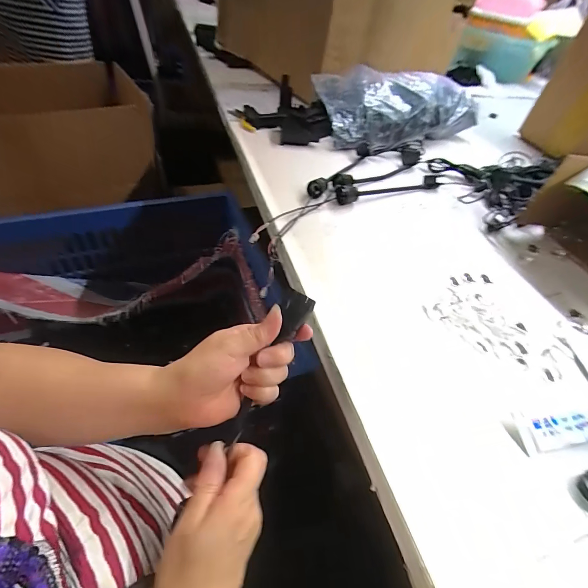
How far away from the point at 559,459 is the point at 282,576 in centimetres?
57.7

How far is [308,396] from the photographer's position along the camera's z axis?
28.03 inches

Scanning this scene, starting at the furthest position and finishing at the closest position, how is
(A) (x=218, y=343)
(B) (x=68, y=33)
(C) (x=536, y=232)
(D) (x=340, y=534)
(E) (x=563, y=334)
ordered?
(B) (x=68, y=33), (D) (x=340, y=534), (C) (x=536, y=232), (E) (x=563, y=334), (A) (x=218, y=343)

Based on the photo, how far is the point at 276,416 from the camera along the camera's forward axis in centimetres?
71.9

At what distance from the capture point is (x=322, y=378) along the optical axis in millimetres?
701

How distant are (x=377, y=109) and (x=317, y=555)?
89.9 centimetres

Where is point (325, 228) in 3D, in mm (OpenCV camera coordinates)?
(47, -98, 484)

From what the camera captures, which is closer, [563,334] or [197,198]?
[563,334]

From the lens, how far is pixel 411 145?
68.0cm

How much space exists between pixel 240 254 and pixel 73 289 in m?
0.50

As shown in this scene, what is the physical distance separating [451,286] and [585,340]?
0.16 meters

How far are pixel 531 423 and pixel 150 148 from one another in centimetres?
107.6

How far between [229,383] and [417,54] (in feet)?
3.58

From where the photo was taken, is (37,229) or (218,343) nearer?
(218,343)

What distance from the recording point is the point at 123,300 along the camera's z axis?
100.9 cm

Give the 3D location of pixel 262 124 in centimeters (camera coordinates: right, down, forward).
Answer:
(-7.0, -37.4, 72.1)

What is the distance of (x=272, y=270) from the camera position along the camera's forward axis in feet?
1.46

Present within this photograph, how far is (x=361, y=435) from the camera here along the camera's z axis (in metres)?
0.30

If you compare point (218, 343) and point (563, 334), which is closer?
point (218, 343)

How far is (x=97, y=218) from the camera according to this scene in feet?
2.88

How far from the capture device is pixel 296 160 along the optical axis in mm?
703

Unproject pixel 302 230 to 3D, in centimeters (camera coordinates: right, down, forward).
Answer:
(1.2, -9.3, 47.8)

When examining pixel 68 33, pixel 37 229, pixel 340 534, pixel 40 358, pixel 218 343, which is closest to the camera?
pixel 218 343
